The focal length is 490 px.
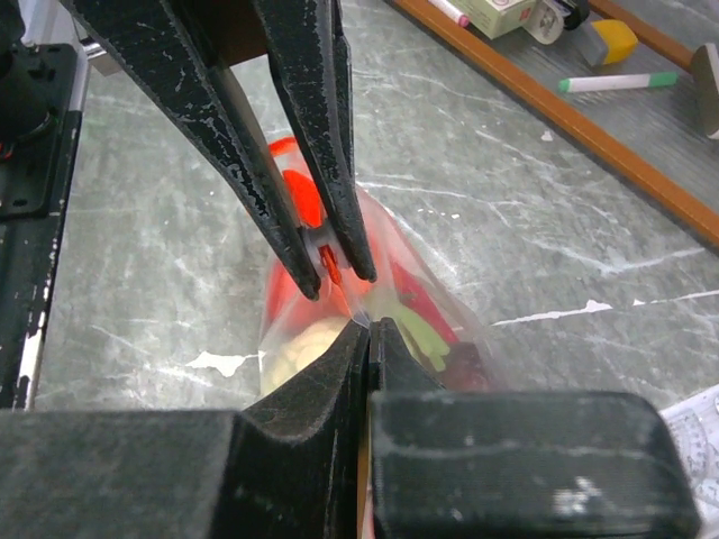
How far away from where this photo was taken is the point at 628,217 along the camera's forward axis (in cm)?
41.8

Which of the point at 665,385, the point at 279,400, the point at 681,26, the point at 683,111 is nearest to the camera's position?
the point at 279,400

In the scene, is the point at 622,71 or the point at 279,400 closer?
the point at 279,400

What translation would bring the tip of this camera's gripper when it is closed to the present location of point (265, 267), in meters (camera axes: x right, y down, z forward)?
(-0.078, -0.019, 0.244)

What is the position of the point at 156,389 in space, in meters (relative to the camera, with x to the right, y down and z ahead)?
(-0.142, 0.084, 0.350)

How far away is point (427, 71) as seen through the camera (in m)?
0.497

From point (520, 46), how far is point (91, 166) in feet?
1.419

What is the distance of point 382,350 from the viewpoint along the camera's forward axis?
0.354 feet

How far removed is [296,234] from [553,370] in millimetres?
295

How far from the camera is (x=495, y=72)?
1.544ft

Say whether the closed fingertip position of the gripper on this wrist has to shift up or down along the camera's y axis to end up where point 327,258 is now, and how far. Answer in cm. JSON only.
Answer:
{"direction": "up", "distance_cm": 2.1}

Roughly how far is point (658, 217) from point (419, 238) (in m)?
0.219

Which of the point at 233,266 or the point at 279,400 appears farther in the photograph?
the point at 233,266

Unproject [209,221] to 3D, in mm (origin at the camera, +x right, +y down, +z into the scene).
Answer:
(-124, -40, 414)

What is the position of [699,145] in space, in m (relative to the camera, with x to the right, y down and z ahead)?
(0.322, -0.118, 0.437)

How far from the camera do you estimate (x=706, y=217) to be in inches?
15.33

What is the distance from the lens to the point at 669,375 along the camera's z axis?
0.353 m

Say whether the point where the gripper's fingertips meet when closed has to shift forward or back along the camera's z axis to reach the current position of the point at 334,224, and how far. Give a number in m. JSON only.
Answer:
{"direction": "back", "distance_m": 0.025}

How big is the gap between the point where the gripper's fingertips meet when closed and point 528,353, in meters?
0.250

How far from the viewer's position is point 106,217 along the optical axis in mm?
415

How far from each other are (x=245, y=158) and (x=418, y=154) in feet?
1.170

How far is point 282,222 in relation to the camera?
0.391ft

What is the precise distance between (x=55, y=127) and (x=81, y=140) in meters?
0.022

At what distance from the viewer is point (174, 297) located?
382 millimetres

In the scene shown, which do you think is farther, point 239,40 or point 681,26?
point 681,26

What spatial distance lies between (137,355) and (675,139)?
50.4 cm

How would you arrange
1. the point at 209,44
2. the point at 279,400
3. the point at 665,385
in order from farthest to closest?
the point at 665,385, the point at 209,44, the point at 279,400
